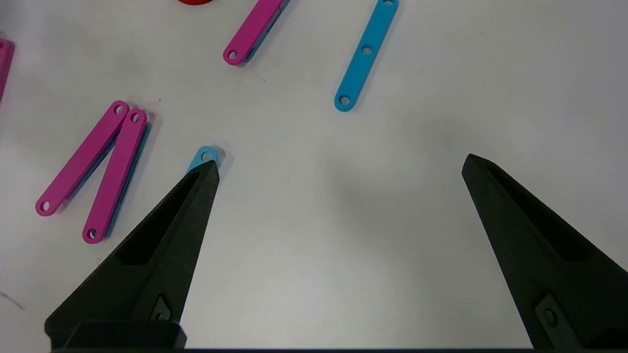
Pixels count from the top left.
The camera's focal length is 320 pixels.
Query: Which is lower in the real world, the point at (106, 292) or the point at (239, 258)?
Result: point at (239, 258)
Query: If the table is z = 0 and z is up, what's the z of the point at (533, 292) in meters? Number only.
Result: 0.174
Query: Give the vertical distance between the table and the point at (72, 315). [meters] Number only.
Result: 0.207
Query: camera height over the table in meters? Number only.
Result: 0.270
